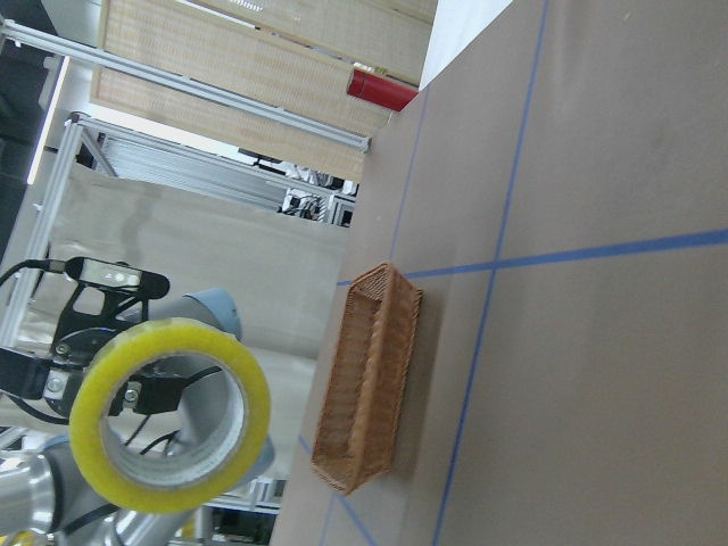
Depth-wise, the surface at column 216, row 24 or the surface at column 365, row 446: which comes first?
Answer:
the surface at column 365, row 446
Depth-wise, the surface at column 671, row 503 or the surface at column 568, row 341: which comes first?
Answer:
the surface at column 671, row 503
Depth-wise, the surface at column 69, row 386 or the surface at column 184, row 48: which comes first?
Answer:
the surface at column 69, row 386
